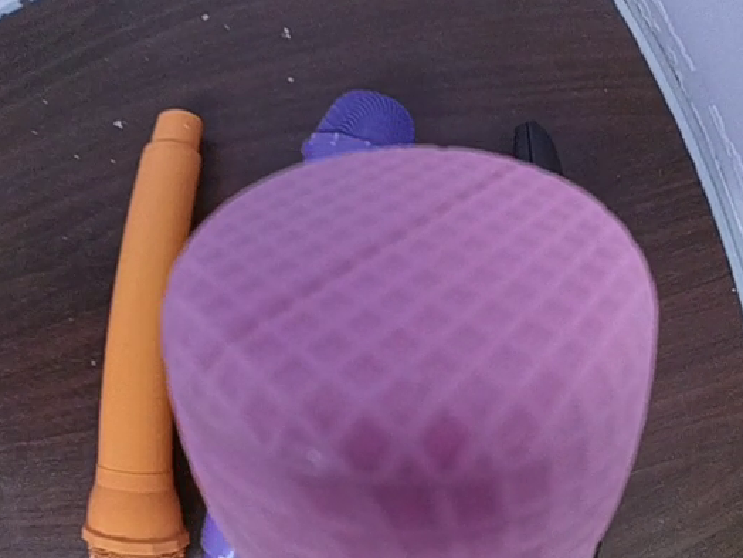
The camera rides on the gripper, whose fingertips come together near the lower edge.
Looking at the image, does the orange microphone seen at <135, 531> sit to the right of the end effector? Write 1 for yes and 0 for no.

0

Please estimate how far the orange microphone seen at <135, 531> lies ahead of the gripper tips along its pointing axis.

42 mm

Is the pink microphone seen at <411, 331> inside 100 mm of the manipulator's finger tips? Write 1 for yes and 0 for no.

1

